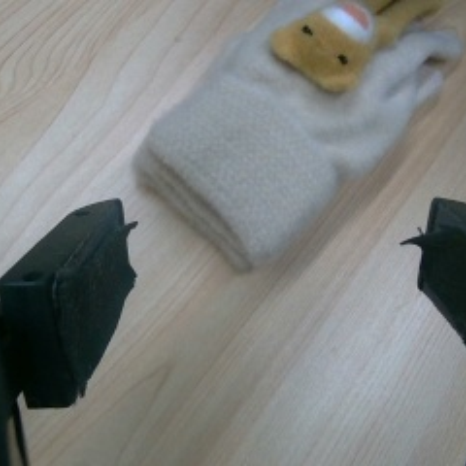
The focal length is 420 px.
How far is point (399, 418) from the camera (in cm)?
18.2
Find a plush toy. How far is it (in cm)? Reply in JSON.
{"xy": [327, 43], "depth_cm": 17.1}
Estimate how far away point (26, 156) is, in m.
0.198
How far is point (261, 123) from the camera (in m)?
0.174
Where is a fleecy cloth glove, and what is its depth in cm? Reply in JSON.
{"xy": [247, 156], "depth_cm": 17.1}
